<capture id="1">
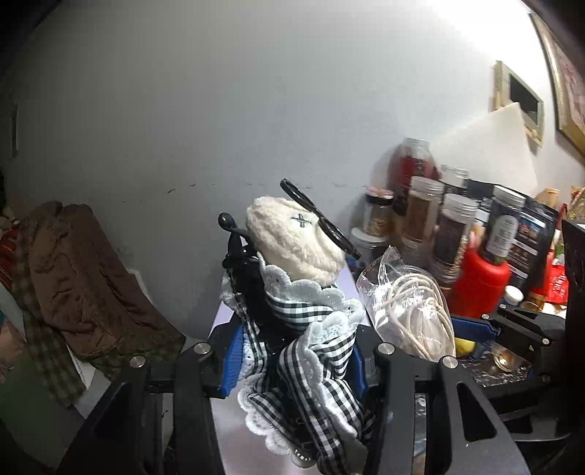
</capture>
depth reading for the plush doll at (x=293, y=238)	3.2 in
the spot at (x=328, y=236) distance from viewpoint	3.4 in
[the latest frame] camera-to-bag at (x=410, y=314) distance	4.8 in
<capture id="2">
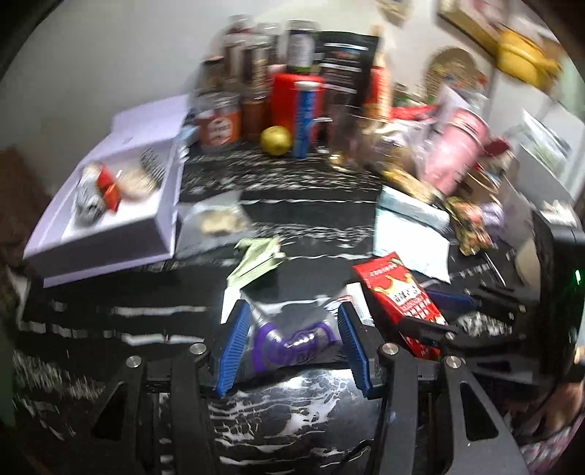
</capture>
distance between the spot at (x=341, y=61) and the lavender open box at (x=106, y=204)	19.5 in
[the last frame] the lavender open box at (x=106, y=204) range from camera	9.5 in
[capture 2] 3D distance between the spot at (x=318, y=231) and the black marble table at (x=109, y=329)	10.1 in
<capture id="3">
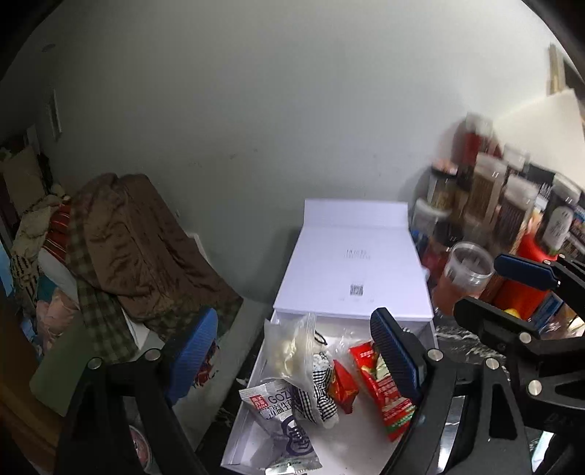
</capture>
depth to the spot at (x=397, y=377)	2.8 in
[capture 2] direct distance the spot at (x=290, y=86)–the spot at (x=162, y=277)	14.3 in
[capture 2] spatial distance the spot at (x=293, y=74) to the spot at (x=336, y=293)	15.0 in
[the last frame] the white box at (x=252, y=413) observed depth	7.9 in
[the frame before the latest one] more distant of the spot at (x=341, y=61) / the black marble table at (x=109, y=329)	the spot at (x=341, y=61)
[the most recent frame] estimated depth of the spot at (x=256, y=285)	32.0 in
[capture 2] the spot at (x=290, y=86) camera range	12.8 in
